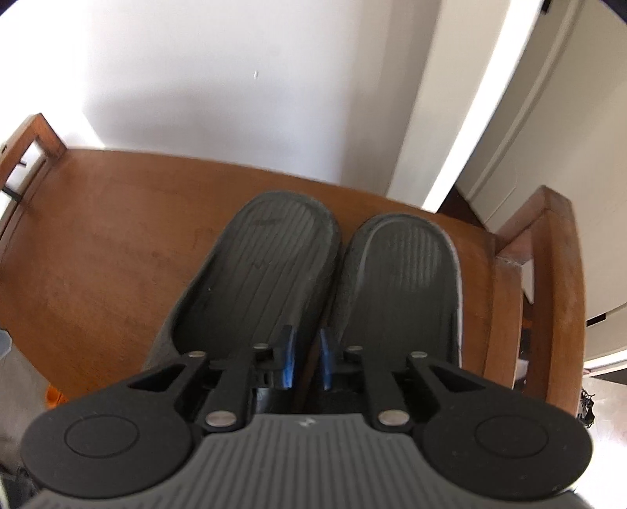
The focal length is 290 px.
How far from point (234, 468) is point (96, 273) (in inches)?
13.49

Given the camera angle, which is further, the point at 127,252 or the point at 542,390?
the point at 127,252

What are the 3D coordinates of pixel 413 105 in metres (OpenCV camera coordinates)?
(0.098, -0.154, 0.237)

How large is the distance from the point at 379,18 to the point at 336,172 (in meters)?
0.213

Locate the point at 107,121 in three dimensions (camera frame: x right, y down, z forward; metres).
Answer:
(-0.348, -0.247, 0.365)

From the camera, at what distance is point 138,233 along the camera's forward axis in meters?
0.301

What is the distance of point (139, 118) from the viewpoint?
1.142ft

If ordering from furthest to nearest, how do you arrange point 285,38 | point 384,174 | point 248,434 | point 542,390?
point 384,174 → point 285,38 → point 542,390 → point 248,434

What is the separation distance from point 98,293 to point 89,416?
29.9 cm

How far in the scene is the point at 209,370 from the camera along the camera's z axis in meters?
0.082

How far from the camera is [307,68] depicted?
0.233 meters

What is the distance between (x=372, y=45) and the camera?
19.3 cm

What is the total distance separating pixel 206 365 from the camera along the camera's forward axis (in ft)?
0.271

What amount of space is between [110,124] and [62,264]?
0.841 ft

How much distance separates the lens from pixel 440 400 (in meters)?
0.061

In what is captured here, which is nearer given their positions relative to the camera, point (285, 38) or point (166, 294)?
point (285, 38)

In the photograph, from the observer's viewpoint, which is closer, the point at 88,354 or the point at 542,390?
the point at 542,390

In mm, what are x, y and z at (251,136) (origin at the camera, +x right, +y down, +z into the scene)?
(-76, -166, 343)

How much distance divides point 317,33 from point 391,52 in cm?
6.6

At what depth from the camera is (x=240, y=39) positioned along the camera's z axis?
0.213 m

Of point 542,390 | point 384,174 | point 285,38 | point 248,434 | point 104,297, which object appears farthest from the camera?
point 384,174

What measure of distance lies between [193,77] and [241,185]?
0.147 m

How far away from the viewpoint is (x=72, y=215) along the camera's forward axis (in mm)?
315
